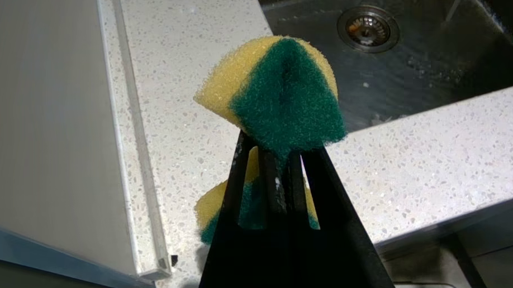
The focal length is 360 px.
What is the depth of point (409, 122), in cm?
33.6
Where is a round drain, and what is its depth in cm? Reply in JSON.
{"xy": [368, 30], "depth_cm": 69.7}
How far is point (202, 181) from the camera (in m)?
0.317
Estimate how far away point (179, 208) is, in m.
0.307
